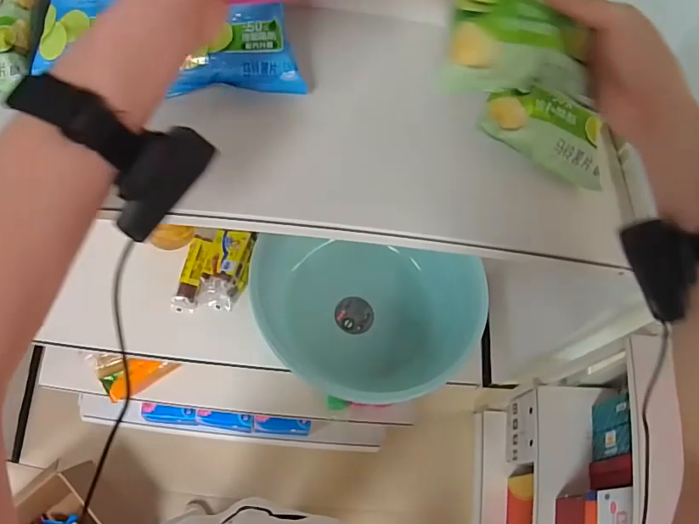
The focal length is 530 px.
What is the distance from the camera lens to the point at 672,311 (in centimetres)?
30.0

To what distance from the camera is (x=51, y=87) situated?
228 millimetres

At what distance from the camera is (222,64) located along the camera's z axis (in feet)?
1.368

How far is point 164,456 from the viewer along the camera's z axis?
139.3 centimetres

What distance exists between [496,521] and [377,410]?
25.27 inches

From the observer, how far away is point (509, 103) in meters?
0.449

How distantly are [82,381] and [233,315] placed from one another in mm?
556

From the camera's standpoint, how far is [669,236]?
0.304 meters

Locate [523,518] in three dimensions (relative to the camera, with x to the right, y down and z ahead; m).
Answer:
(0.515, 0.705, 1.298)

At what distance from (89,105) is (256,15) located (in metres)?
0.225

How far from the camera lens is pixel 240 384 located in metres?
1.119

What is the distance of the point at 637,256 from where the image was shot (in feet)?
1.041

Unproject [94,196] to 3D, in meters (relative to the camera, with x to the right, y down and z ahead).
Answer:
(-0.132, -0.036, 0.250)

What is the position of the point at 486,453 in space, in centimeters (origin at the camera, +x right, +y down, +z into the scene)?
(43.0, 57.2, 148.5)

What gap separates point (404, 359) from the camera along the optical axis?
79.2 cm
